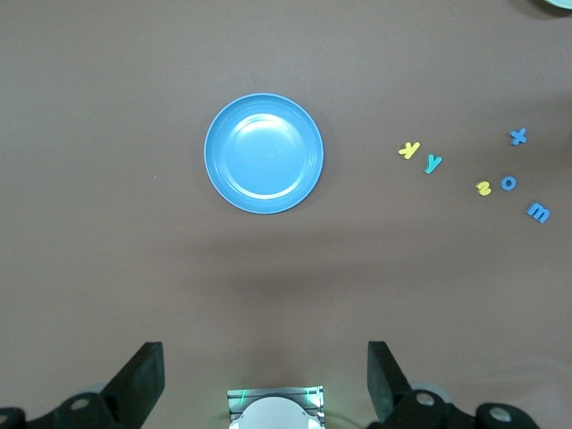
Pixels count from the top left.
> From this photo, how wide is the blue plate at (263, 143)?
About 196 mm
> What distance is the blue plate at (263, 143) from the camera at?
About 586 mm
